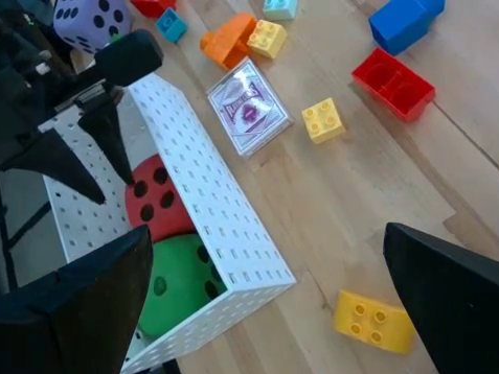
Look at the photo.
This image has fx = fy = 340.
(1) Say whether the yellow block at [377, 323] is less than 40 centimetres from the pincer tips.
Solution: Yes
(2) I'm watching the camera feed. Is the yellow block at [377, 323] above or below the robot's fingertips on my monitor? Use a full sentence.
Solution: The yellow block at [377, 323] appears below the robot's fingertips in the 2D image.
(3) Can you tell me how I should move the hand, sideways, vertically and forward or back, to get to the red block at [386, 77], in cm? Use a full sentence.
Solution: The fingertips will meet the red block at [386, 77] after a gripper-frame move of 10.8 centimetres to the right, 4.1 centimetres up and 20.3 centimetres forward.
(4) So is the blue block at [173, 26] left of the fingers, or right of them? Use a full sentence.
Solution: The side of the gripper that the blue block at [173, 26] is on is the left.
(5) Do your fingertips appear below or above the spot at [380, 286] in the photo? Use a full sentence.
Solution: The fingertips appear above the spot at [380, 286] in the photo.
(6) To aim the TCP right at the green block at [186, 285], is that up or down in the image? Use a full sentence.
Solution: To line up on the green block at [186, 285], the camera view shows the gripper should go down.
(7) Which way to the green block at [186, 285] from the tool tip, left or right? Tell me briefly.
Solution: The green block at [186, 285] lies to the gripper's left.
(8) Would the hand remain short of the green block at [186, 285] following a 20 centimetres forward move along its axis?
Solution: No
